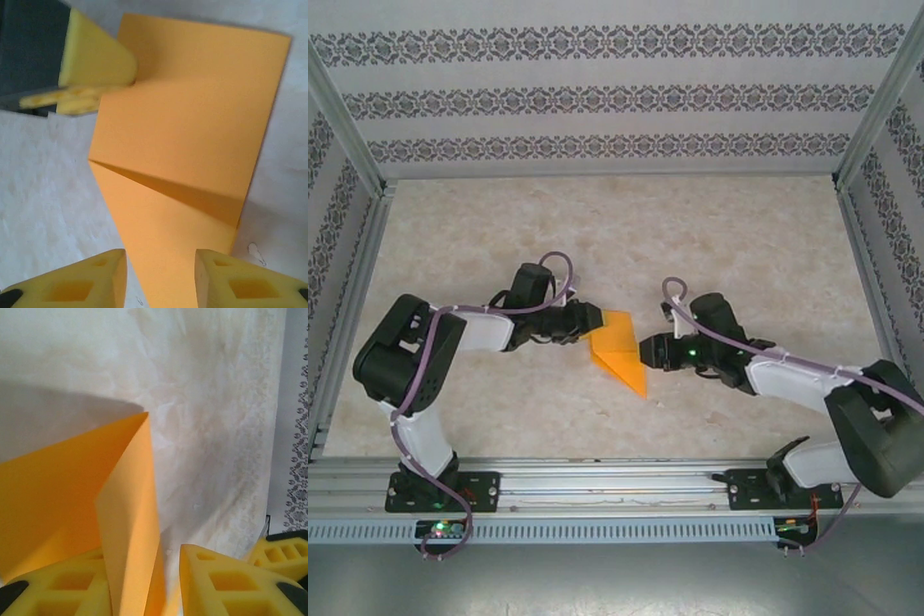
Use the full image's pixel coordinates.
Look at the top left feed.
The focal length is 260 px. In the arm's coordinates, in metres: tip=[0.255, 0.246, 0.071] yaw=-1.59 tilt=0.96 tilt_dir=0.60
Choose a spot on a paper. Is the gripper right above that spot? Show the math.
Paper: at (193, 133)
Where the gripper would land: (233, 253)
Offset right in the image ~ -0.009 m
Offset up in the image ~ 0.064 m
Image right, in the arm's axes = (cos(yaw), sin(yaw)) = (cos(-1.59), sin(-1.59)) = (-0.019, -1.000)
Image up, in the arm's axes = (-sin(yaw), cos(yaw)) = (1.000, -0.019)
Move = offset right * image right + offset up * image up = -0.009 * (-0.019, -1.000) + 0.064 * (1.000, -0.019) = (0.064, 0.008) m
Goal = tip + move = (0.255, 0.246) + (0.064, 0.008) = (0.319, 0.254) m
Distance to move = sqrt(0.064**2 + 0.008**2) = 0.064 m
Lined up (within 0.02 m)? 0.064 >= 0.02, so no
